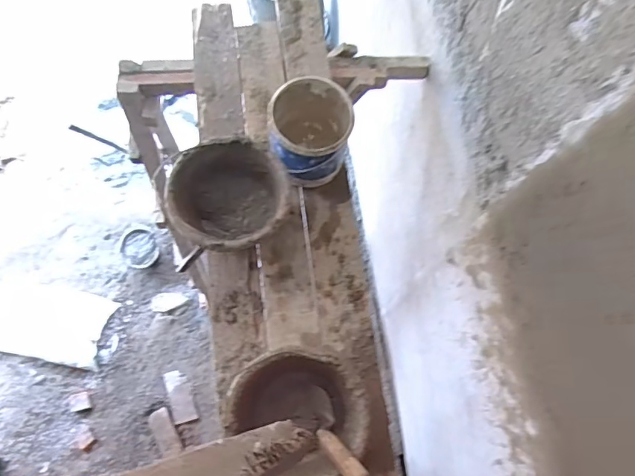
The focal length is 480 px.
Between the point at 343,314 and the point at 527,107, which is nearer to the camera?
the point at 527,107

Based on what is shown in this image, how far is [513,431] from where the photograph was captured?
1132 mm

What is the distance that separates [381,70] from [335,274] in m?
0.628

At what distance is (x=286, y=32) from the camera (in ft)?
4.202

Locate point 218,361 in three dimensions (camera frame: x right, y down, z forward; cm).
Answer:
(-21.6, 26.8, 104.7)

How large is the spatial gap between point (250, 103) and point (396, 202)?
3.280 feet

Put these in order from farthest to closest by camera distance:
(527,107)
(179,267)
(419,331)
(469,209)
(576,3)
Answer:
(179,267)
(419,331)
(469,209)
(527,107)
(576,3)

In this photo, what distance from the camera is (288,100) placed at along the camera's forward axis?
1.089 metres

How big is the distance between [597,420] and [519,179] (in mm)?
442

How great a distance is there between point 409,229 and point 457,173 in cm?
65.1

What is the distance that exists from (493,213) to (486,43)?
1.212 ft

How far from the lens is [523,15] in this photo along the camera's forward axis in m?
0.870

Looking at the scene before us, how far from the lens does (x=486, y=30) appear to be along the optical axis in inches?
40.48

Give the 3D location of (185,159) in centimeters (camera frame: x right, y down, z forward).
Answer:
(-27.4, -16.2, 99.5)

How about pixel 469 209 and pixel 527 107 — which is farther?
pixel 469 209

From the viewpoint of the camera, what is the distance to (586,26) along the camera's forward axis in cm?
70.5

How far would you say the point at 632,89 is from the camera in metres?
0.604

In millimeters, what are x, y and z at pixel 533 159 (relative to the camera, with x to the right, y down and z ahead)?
(399, -145, 888)

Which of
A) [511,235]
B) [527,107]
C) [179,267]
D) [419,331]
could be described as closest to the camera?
[527,107]

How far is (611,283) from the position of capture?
2.251 ft

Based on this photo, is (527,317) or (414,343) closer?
(527,317)

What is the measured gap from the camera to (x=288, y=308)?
108.0 cm

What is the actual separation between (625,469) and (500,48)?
30.99 inches
